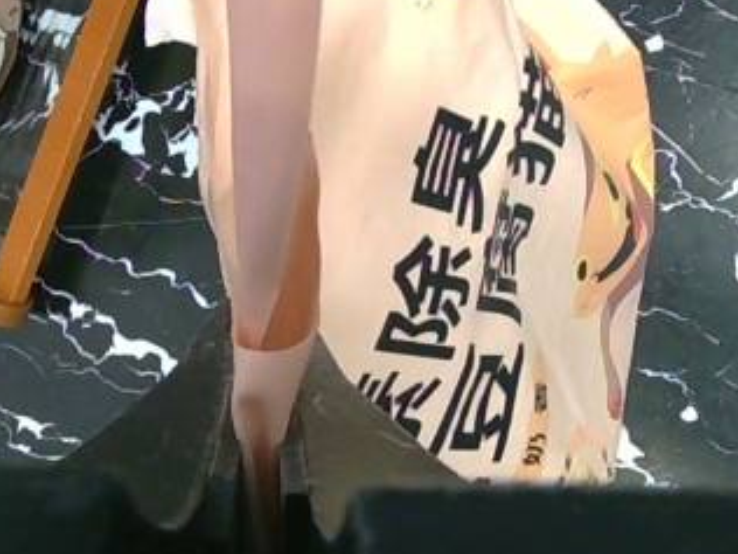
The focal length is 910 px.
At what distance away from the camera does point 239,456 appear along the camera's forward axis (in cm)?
8.5

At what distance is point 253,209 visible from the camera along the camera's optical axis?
9.5cm

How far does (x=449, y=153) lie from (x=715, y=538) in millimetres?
138

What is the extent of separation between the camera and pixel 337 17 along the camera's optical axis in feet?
0.473

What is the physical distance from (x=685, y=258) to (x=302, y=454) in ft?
0.950

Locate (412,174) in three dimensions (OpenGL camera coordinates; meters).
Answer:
(0.007, 0.018, -0.162)

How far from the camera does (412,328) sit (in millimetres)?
170

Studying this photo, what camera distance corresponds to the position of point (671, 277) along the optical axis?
0.348 m

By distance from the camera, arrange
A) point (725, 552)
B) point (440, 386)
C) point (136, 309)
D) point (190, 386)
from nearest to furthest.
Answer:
1. point (725, 552)
2. point (190, 386)
3. point (440, 386)
4. point (136, 309)

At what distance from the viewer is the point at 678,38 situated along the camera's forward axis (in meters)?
0.342

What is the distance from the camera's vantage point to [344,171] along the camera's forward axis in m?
0.149

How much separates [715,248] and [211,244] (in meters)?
0.207

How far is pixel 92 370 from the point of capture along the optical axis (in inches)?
17.05

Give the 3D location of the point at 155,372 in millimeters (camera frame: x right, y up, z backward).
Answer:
(-100, -44, -421)

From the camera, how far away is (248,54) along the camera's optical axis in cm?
9.0

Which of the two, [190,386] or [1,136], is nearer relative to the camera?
[190,386]

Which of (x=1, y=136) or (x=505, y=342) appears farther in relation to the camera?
(x=1, y=136)

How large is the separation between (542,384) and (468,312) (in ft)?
0.152

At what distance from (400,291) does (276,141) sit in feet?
0.247

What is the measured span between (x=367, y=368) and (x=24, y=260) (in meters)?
0.299

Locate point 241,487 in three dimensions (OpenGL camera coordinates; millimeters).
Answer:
(-11, -18, -81)

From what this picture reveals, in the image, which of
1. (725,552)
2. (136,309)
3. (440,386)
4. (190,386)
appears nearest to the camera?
(725,552)
